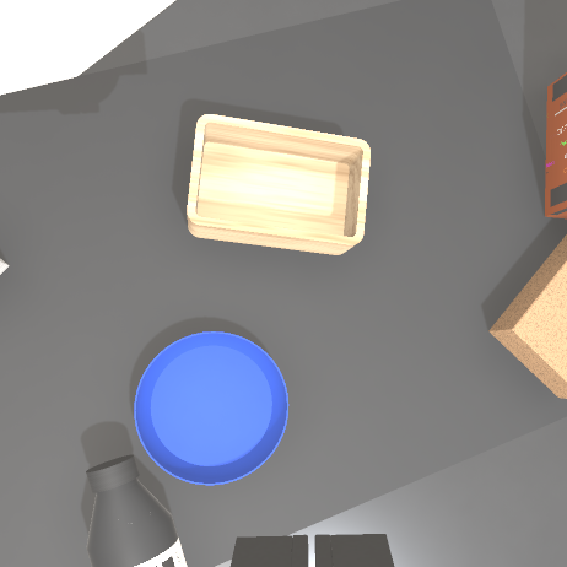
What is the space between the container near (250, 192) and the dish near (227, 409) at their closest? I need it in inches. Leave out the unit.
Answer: 2.6
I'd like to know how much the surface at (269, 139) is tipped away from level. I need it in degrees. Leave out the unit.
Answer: 90
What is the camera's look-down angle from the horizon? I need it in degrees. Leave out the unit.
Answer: 79
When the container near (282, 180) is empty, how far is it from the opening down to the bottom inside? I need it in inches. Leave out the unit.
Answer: 1.5
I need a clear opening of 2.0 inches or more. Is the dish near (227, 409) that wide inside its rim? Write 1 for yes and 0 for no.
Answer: 1
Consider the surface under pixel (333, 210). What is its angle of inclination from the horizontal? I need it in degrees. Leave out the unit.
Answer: 0
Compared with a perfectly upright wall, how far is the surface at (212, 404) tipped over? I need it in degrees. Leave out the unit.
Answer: 90
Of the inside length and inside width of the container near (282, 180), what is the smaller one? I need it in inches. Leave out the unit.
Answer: 2.5
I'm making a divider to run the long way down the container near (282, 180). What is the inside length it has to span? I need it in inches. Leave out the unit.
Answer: 4.2
